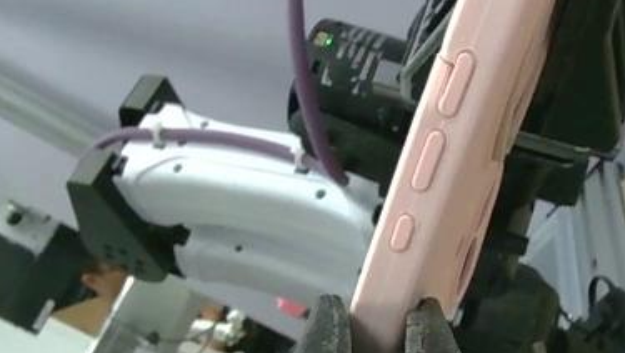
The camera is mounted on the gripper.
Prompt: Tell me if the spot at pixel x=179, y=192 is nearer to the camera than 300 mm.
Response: no

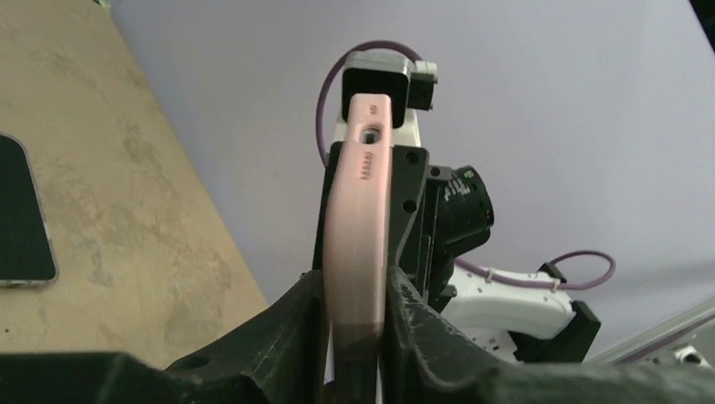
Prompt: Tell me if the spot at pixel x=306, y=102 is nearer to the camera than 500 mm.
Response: no

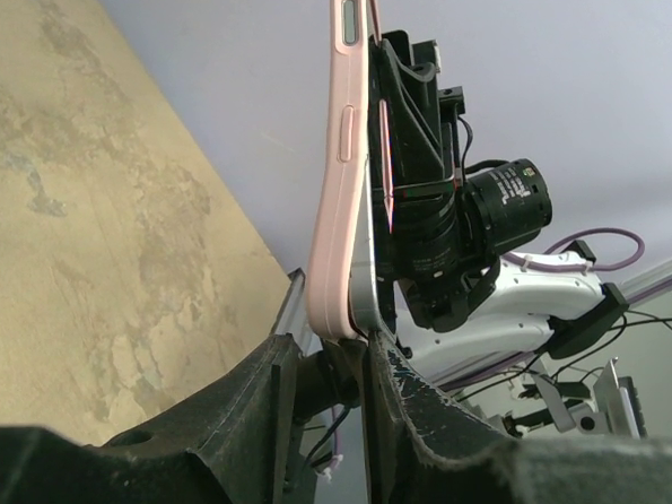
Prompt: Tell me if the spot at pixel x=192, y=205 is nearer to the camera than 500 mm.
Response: no

